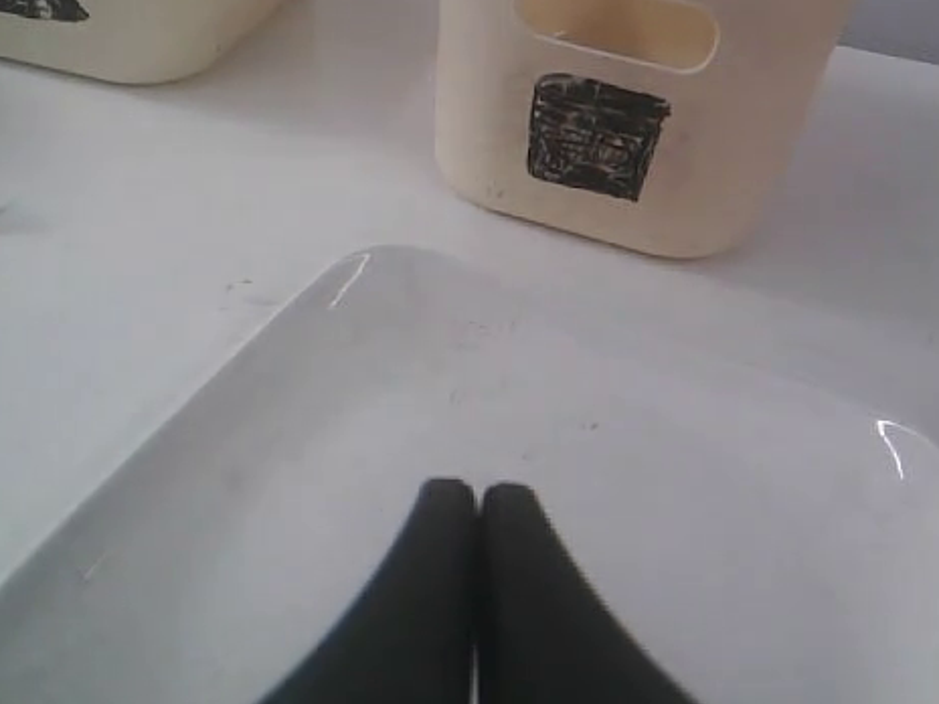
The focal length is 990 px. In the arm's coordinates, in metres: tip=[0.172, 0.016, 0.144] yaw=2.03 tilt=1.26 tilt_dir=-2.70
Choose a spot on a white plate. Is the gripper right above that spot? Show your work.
White plate: at (642, 529)
Where the gripper would land: below the image
Error right in the image ~ 0.070 m
Error up in the image ~ 0.137 m
Image right, in the arm's axes = (cos(yaw), sin(yaw)) = (cos(2.03), sin(2.03)) = (-0.443, 0.896)
Image up, in the arm's axes = (-sin(yaw), cos(yaw)) = (-0.896, -0.443)
Move = error right * image right + error up * image up = 0.070 * (-0.443, 0.896) + 0.137 * (-0.896, -0.443) = (-0.154, 0.002) m
New position = tip + move = (0.172, 0.016) + (-0.154, 0.002) = (0.018, 0.018) m
Length of the move = sqrt((-0.154)**2 + 0.002**2) = 0.154 m
Lined up (within 0.02 m)? 0.154 >= 0.02, so no
